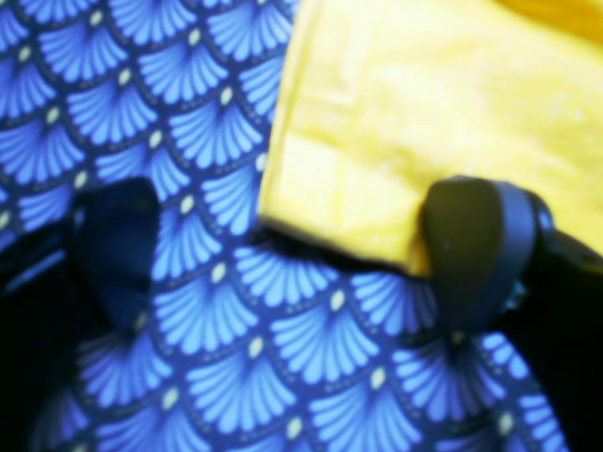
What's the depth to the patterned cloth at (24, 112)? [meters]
0.123m from the camera.

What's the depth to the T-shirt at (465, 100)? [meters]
0.123m from the camera.

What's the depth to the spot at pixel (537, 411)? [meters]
0.104m from the camera.

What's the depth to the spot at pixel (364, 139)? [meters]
0.117m from the camera.

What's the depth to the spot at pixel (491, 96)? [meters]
0.123m from the camera.

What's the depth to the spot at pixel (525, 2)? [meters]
0.128m from the camera.

